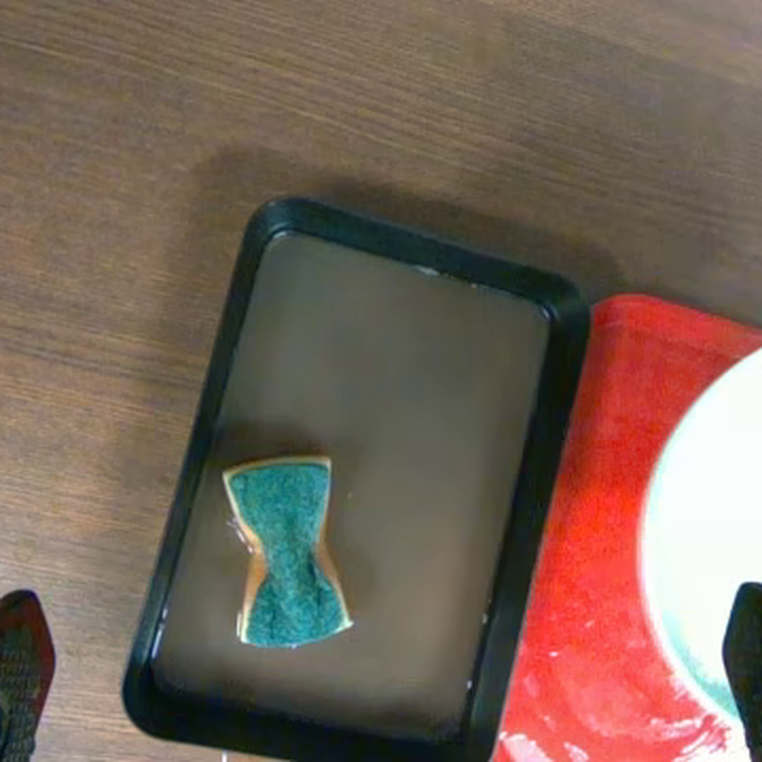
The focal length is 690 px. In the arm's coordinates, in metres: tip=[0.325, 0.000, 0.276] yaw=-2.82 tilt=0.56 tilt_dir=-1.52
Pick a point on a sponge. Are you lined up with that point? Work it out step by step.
Sponge: at (295, 612)
Going straight down, the gripper lands at: (306, 490)
Offset right in the image ≈ -0.004 m
Offset up in the image ≈ -0.061 m
Image right, in the arm's axes = (cos(yaw), sin(yaw)) = (cos(-2.82), sin(-2.82)) = (-0.949, -0.316)
Image up, in the arm's axes = (-sin(yaw), cos(yaw)) = (0.316, -0.949)
Move = offset right · image right + offset up · image up = -0.004 · (-0.949, -0.316) + (-0.061) · (0.316, -0.949) = (-0.015, 0.059) m
Target = tip + move = (0.325, 0.000) + (-0.015, 0.059) = (0.310, 0.059) m
Length of the move = √((-0.015)² + 0.059²) = 0.061 m
Lined up (within 0.02 m)? 0.061 ≥ 0.02, so no
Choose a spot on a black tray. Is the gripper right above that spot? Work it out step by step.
Black tray: at (187, 718)
Going straight down, the gripper lands at: (306, 490)
Offset right in the image ≈ -0.056 m
Offset up in the image ≈ -0.113 m
Image right, in the arm's axes = (cos(yaw), sin(yaw)) = (cos(-2.82), sin(-2.82)) = (-0.949, -0.316)
Image up, in the arm's axes = (-sin(yaw), cos(yaw)) = (0.316, -0.949)
Move = offset right · image right + offset up · image up = -0.056 · (-0.949, -0.316) + (-0.113) · (0.316, -0.949) = (0.017, 0.125) m
Target = tip + move = (0.325, 0.000) + (0.017, 0.125) = (0.342, 0.125) m
Length of the move = √(0.017² + 0.125²) = 0.126 m
Lined up (within 0.02 m)? 0.126 ≥ 0.02, so no
